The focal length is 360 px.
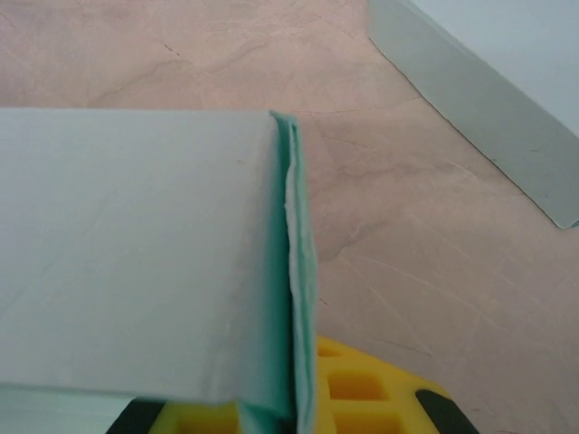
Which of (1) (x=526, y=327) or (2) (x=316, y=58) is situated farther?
(2) (x=316, y=58)

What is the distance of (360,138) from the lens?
0.185 metres

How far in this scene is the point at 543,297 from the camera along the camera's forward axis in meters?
0.141

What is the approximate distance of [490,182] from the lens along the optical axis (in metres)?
0.163

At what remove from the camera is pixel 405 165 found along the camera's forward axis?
0.174 m

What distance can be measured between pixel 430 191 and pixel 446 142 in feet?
0.095

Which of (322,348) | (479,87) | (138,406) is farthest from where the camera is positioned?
(479,87)

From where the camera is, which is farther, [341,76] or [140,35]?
[140,35]

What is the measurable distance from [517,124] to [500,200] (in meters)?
0.035

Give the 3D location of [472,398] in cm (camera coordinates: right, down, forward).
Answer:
(7.0, 6.7, 13.2)

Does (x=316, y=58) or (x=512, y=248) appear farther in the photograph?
(x=316, y=58)

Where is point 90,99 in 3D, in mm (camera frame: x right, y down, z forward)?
(-128, -78, 233)

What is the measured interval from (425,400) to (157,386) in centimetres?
4.6

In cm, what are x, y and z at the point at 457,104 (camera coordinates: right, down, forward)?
(8.2, -5.4, 16.7)

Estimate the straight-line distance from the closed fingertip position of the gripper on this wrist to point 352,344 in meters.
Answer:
0.062

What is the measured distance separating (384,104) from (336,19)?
7.5 centimetres

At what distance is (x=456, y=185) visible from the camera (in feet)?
0.543

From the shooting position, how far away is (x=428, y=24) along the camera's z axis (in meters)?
0.159

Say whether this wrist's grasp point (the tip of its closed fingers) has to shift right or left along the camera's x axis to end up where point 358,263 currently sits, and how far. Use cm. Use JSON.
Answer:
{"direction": "right", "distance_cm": 3.1}

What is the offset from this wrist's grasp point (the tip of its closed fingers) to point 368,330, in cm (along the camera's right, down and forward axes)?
(3.3, 1.2, 5.5)

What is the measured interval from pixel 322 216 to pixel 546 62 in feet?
0.353

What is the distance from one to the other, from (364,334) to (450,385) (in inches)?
1.43

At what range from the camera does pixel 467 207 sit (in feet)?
0.528

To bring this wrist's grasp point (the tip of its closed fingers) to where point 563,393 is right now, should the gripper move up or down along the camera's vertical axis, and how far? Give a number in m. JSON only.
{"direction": "down", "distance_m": 0.028}

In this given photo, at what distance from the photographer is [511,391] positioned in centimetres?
13.1

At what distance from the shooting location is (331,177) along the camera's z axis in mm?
179

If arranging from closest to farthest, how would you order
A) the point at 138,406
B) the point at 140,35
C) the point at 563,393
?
the point at 138,406
the point at 563,393
the point at 140,35
